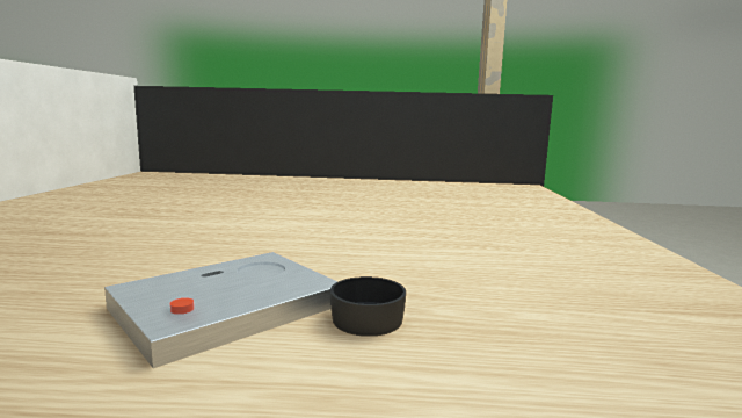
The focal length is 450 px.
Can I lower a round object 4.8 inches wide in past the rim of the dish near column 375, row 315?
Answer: No.
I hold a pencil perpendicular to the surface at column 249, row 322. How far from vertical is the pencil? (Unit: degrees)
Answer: 90
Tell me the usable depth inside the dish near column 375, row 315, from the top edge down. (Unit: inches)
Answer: 1.0
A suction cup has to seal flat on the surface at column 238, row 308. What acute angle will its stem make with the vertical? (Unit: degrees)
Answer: 1
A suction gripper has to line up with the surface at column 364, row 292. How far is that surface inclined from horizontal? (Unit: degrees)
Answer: 85
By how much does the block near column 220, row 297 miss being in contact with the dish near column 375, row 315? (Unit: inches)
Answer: 0.2
